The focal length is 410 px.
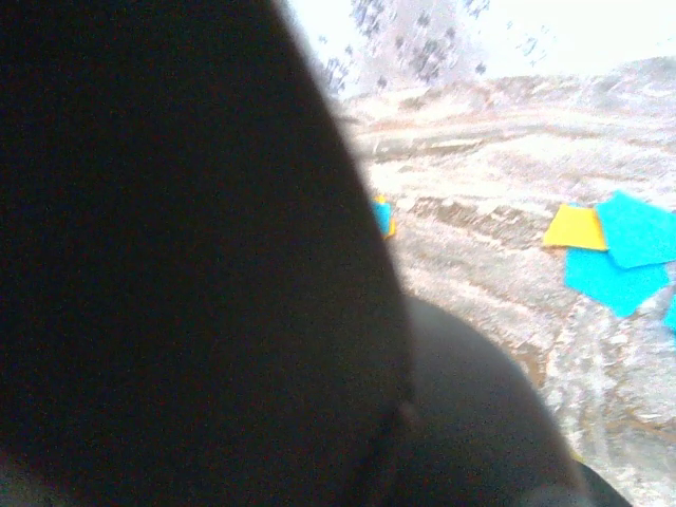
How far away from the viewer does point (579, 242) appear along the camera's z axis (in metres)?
0.32

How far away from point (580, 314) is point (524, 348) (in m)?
0.05

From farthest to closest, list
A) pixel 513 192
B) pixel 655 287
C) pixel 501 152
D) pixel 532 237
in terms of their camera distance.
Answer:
pixel 501 152 > pixel 513 192 > pixel 532 237 > pixel 655 287

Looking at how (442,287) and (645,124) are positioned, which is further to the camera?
(645,124)

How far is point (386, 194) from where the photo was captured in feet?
1.35

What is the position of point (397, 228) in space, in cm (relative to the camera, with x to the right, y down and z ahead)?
(5.4, -2.3, 38.0)

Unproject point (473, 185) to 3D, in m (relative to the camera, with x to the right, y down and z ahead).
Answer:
(0.126, -0.065, 0.388)

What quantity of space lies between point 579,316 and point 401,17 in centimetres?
35.3

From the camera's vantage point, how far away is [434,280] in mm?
337

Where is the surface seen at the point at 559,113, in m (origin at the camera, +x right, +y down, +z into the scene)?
(0.222, -0.142, 0.413)

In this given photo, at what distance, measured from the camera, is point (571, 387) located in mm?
263

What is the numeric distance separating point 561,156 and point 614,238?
0.337 feet

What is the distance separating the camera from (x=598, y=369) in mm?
264

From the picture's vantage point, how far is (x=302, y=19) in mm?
465

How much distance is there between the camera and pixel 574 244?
1.045ft

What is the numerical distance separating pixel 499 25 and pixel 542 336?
333mm

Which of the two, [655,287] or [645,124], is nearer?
[655,287]

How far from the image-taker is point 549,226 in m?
0.34

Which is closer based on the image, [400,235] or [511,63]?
[400,235]

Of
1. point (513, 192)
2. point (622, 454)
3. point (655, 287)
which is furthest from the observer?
point (513, 192)

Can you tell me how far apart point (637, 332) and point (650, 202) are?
0.392 ft

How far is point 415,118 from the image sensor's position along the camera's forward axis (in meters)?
0.47

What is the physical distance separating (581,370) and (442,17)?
37.2cm
